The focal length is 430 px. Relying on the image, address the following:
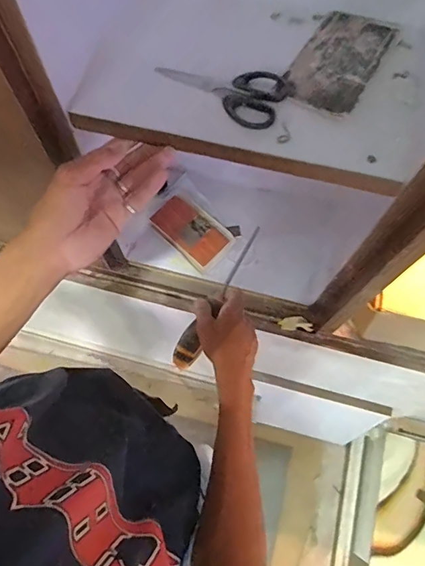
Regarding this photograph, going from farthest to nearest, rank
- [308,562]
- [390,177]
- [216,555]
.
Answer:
[308,562] → [216,555] → [390,177]

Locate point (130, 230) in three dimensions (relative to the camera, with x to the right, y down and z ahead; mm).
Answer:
(-149, -95, 768)

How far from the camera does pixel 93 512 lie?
0.312 metres

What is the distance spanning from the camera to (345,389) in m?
1.034

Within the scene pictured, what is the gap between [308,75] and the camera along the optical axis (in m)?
0.426

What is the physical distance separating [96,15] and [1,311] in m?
0.334

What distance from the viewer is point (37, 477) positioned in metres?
0.307

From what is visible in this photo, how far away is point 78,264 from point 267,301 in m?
0.435

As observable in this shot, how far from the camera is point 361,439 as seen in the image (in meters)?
1.354

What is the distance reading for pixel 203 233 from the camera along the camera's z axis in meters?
0.751

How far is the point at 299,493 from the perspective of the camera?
134.1cm

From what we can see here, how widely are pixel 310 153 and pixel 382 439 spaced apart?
113.0 centimetres

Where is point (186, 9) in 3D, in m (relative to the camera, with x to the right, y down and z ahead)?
(-0.030, -0.312, 0.481)

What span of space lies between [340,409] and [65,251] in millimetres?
955

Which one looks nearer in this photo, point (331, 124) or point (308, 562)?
point (331, 124)

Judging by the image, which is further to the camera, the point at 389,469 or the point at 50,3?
the point at 389,469

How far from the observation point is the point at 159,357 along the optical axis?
149.4 centimetres

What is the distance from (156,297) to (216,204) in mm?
208

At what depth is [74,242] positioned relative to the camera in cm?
37.2

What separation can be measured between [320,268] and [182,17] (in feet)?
1.437

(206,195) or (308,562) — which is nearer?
(206,195)

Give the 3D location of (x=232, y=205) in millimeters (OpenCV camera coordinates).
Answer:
(38, -146, 802)

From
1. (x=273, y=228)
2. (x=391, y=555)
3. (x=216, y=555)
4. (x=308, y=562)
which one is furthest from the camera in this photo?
(x=308, y=562)
